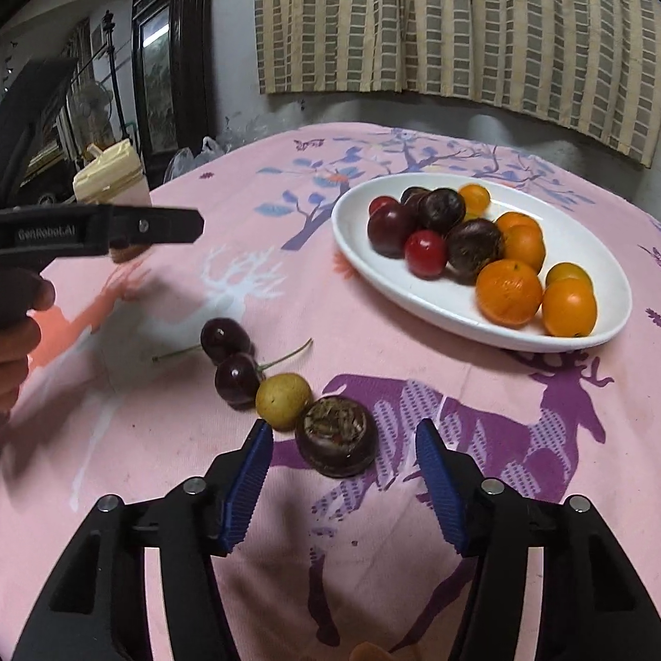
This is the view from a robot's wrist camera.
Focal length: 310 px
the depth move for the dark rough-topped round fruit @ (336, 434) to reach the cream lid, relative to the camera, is farther
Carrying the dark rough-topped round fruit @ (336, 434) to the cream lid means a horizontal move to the left in the frame.
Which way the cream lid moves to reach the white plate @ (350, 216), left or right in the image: right.
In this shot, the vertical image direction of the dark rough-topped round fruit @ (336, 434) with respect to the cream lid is down.
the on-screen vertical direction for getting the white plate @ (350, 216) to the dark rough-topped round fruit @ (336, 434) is down
